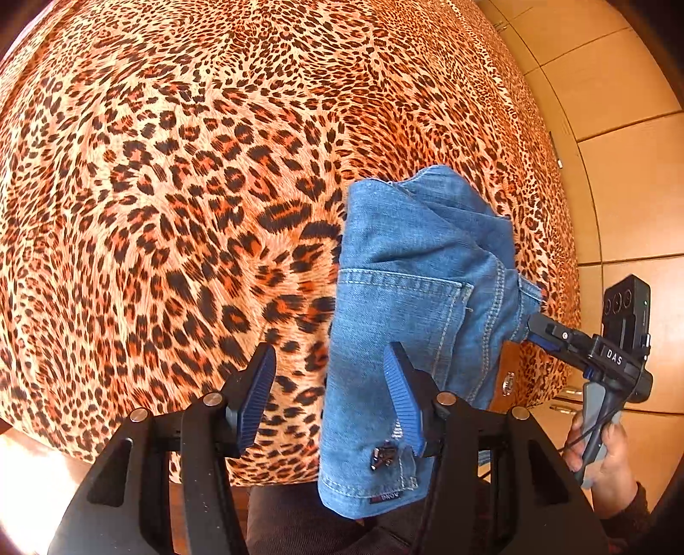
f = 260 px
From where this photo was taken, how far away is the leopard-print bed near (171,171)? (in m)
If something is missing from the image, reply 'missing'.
About 0.154 metres
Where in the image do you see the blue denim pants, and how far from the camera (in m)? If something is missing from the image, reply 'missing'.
(406,308), 0.165 metres
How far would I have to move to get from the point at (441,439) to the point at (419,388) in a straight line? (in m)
About 0.025 metres
